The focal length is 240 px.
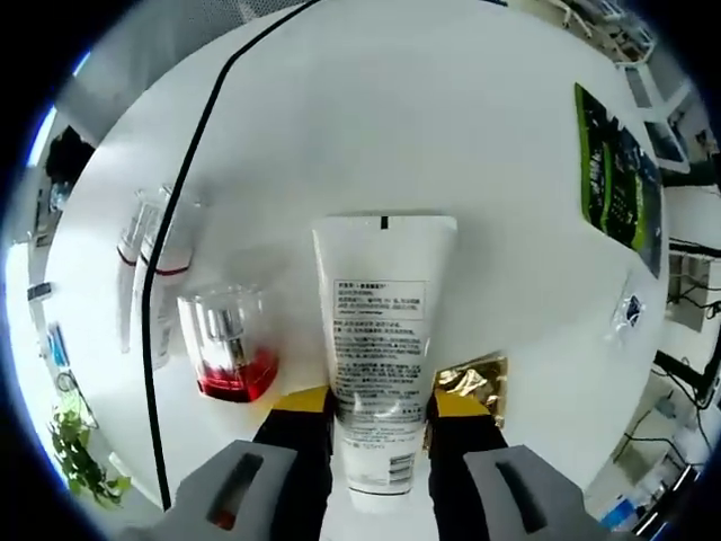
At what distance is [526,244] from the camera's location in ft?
0.345

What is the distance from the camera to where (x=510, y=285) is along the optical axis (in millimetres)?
109

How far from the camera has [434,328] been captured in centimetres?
9.1

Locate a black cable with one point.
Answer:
[165,227]

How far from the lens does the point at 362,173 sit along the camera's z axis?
101 millimetres

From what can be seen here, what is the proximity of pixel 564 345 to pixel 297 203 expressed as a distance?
0.179 metres

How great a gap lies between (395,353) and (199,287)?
11.6cm

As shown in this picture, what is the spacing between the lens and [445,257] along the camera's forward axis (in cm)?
8.8

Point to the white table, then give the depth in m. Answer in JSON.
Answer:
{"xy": [451, 124], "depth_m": 0.095}

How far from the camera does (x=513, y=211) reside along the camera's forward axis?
0.336ft

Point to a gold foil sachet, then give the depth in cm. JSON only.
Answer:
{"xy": [473, 378], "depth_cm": 11.6}

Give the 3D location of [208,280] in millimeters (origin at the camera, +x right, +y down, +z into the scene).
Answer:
(-95, -1, 112)

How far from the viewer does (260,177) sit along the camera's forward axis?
10.2cm

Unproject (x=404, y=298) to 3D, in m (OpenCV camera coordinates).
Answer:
(0.011, 0.006, 0.088)

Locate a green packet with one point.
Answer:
(617,175)

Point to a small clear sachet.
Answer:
[629, 313]

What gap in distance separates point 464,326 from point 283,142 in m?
0.131

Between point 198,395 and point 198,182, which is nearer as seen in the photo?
point 198,182

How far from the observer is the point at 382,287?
0.287 ft

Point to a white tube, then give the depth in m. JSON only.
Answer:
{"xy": [381, 338], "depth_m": 0.089}

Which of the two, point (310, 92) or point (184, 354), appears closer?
point (310, 92)

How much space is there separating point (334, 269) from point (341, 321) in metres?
0.020
